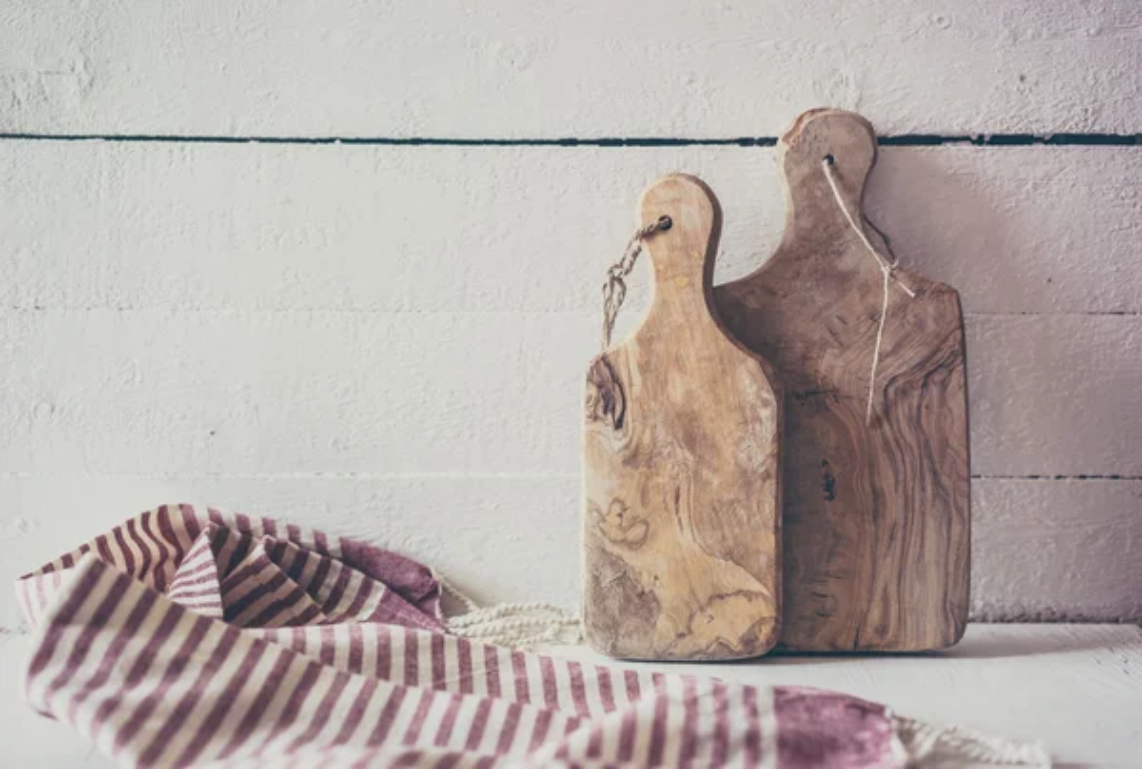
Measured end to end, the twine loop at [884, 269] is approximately 0.6ft.
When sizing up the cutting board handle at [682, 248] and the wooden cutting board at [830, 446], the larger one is the wooden cutting board.
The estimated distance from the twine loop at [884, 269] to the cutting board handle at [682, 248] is 0.5ft.
